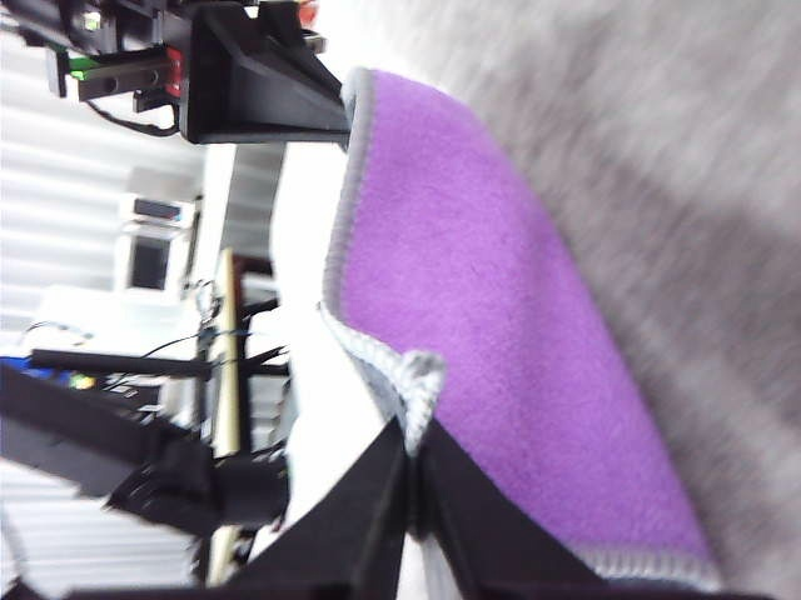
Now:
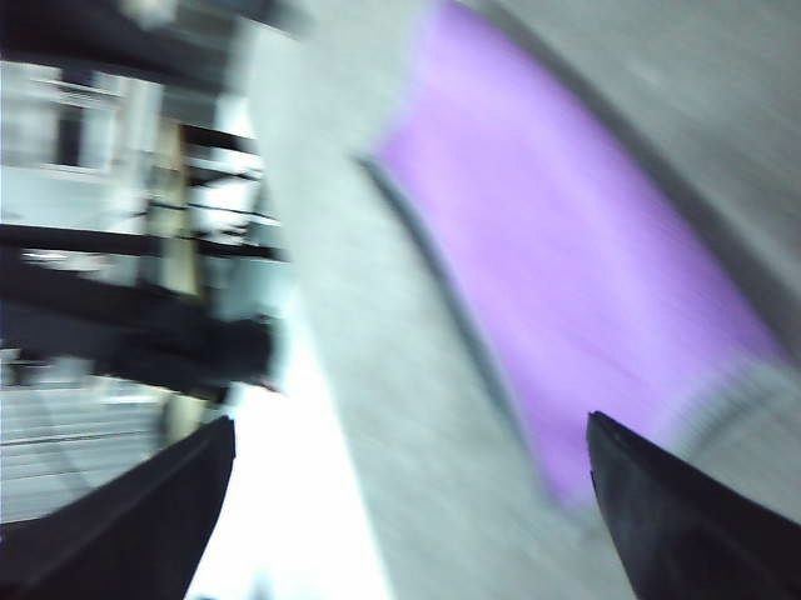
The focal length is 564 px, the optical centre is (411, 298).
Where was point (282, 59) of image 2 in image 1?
[299, 209]
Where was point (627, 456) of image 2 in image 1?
on the gripper
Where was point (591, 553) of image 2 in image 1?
out of view
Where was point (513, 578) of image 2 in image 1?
out of view
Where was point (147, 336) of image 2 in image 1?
[149, 482]
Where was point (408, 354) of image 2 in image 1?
hidden
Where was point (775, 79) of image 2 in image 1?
[668, 276]
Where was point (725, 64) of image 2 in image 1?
[626, 257]
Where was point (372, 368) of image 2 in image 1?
hidden
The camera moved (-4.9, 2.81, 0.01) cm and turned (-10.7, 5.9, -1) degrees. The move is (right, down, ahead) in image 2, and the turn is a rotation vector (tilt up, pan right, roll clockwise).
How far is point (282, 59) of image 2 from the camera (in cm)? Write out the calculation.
Same point in image 1: (299, 209)
Lens distortion: small
With the camera's turn undone = (299, 209) rotated by (10.7, -5.9, 1) degrees = (232, 90)
Parallax in x = 232 − 282 = -50 px
Pixels from centre = 232 − 411 = -179 px
Depth = (focal length × move right − pixels from centre × move ahead) / parallax = (564 × (-4.9) − (-179) × 0.01) / (-50) = (-2763.6 − (-1.79)) / (-50) = -2761.81 / (-50) = 55.2 cm
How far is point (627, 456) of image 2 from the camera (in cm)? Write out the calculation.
Same point in image 1: it moves with the camera, so can't triangulate
Estimated depth ≈ 10.5 cm
